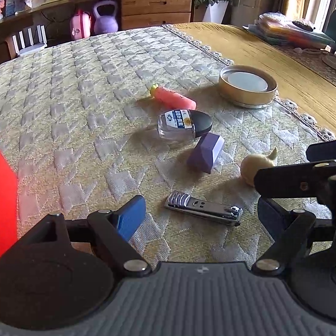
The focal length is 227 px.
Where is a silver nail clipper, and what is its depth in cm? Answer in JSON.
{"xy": [204, 208], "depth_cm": 15.7}
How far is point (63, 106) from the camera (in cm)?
23.6
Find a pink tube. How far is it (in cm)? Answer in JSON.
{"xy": [173, 96], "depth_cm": 24.1}
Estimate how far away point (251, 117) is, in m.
0.253
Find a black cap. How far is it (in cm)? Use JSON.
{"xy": [202, 123], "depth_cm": 21.6}
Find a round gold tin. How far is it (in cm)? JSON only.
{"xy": [248, 90], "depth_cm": 24.7}
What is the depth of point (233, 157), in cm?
20.5
